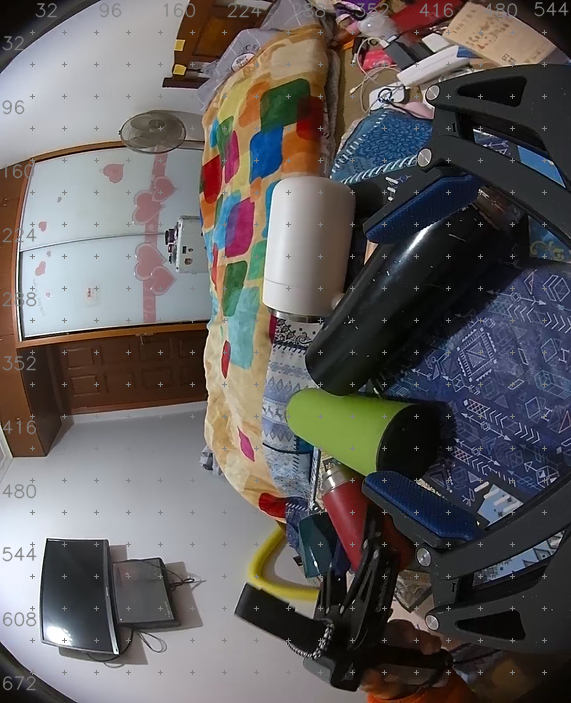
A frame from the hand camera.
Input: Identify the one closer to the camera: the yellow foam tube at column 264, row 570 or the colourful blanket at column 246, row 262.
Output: colourful blanket
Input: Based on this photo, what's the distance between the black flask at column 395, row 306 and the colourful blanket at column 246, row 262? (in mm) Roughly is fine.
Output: 541
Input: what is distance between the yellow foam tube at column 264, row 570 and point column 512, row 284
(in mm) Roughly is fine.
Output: 1474
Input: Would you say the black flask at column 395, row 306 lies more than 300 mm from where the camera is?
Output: no
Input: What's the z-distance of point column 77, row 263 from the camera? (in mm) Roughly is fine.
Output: 1439
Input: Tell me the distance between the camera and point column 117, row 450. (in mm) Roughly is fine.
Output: 1897
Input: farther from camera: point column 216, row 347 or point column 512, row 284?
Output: point column 216, row 347
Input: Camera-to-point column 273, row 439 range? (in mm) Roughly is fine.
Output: 556
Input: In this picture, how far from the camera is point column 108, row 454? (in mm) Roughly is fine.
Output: 1829
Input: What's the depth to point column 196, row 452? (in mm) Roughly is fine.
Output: 2051
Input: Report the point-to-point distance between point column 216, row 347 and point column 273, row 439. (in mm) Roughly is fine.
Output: 535
